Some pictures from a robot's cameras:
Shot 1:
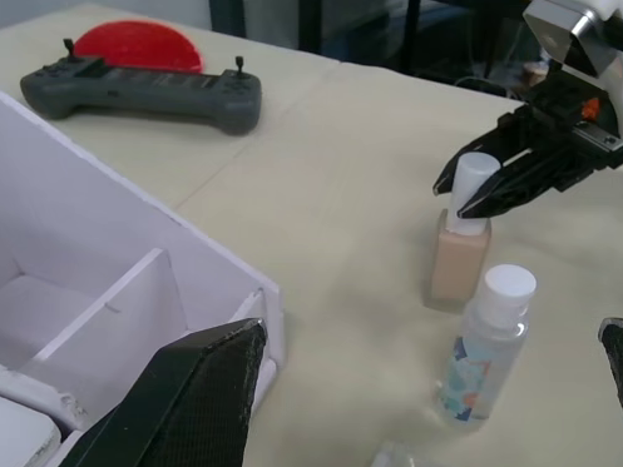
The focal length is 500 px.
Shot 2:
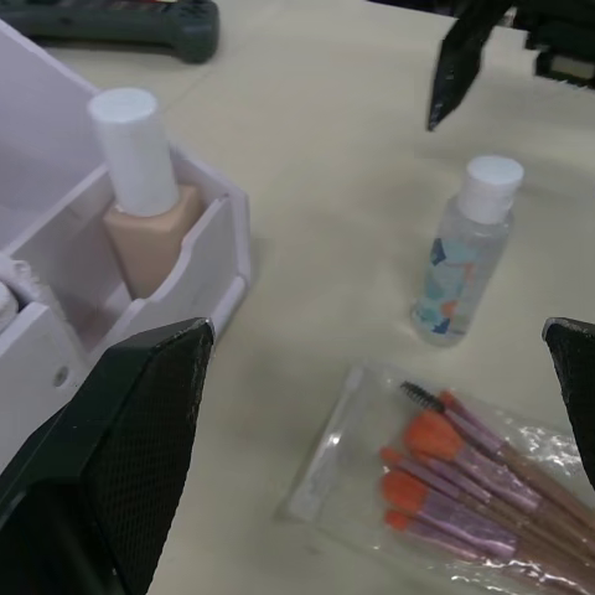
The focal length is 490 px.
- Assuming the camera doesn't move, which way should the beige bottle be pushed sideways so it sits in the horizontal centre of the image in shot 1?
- Left
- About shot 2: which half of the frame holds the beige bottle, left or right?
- Left
